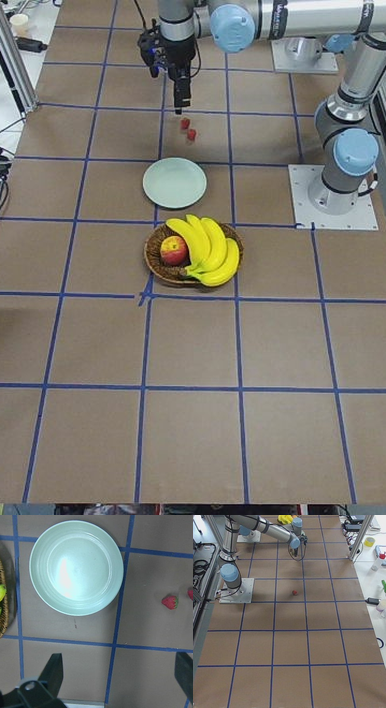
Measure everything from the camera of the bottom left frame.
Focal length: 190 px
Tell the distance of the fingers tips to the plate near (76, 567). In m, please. The plate near (76, 567) is 0.298m away.
